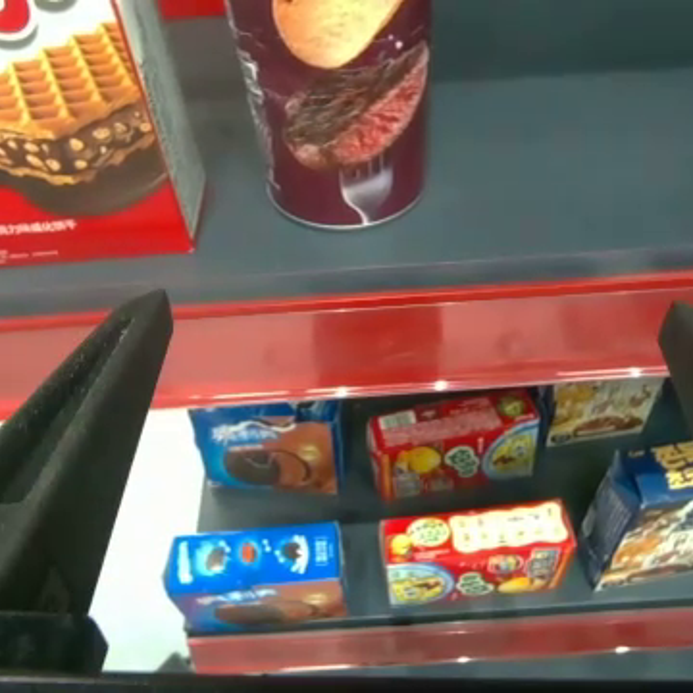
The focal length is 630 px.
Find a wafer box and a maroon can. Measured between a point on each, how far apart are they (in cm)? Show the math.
Wafer box: pixel (20, 116), depth ≈ 17.9 cm
Maroon can: pixel (335, 106), depth ≈ 19.4 cm
Difference in the image plane ≈ 9.0 cm
Depth difference = 19.4 − 17.9 = 1.5 cm
Total distance = √(difference in the image plane² + depth difference²) = √(9.0² + 1.5²) = 9.1 cm
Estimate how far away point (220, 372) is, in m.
0.222
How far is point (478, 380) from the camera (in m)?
0.227
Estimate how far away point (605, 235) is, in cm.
22.7
